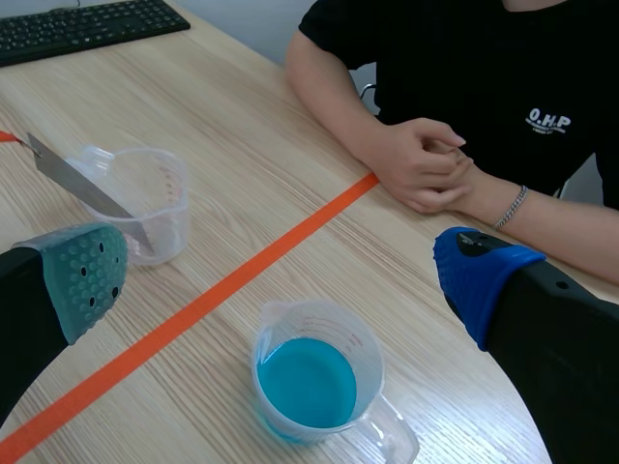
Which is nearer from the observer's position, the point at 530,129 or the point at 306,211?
the point at 306,211

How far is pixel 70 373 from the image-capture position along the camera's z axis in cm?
30.7

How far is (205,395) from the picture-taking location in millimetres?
313

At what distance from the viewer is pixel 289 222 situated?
450 millimetres

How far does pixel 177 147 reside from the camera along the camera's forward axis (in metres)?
0.506

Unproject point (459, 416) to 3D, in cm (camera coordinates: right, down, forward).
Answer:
(13.0, 16.8, 33.6)

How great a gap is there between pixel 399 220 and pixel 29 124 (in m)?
0.496

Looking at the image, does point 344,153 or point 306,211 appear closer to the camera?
point 306,211

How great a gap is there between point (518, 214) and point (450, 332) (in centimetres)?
18.3

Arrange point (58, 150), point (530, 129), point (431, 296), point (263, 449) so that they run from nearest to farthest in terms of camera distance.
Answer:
1. point (263, 449)
2. point (431, 296)
3. point (58, 150)
4. point (530, 129)

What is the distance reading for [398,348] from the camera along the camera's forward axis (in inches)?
14.56

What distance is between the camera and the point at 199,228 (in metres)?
0.424

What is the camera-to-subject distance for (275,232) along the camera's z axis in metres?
0.438

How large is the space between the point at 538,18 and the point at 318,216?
0.356 m

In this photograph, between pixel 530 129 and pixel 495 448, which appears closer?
pixel 495 448

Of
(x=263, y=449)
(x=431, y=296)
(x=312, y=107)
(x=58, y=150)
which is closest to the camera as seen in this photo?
(x=263, y=449)

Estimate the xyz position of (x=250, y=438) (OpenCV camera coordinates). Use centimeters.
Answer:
(-5.1, 16.7, 29.9)

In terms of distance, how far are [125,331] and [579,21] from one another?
23.29 inches

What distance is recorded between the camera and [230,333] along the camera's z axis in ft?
1.152

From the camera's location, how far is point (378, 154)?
494mm

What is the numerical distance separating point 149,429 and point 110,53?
23.62 inches

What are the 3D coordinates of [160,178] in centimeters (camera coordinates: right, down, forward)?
(-15.8, -5.2, 38.5)

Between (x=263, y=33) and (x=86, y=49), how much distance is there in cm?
38.9
